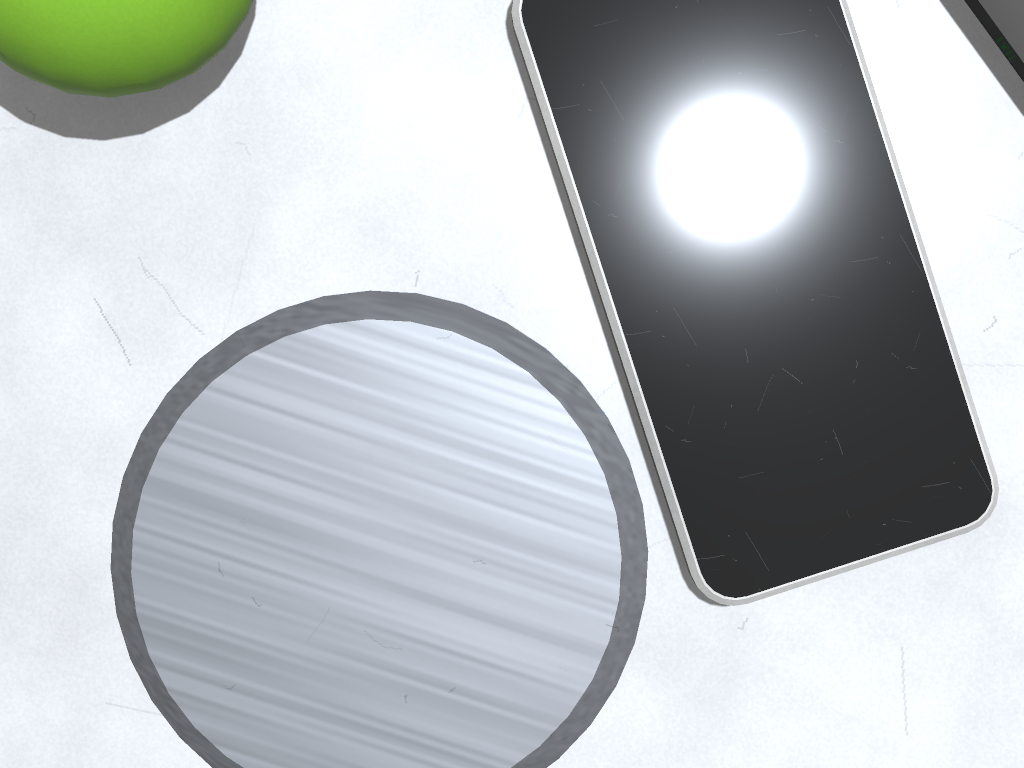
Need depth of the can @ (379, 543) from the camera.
6.9 in
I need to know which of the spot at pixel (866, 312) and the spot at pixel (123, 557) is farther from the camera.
the spot at pixel (866, 312)
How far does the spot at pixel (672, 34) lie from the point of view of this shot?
10.8 in
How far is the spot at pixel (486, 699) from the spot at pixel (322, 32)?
6.5 in
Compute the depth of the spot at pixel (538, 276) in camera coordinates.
11.2 in
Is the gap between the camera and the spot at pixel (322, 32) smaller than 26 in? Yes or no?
yes
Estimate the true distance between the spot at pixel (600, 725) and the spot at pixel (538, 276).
3.9 in
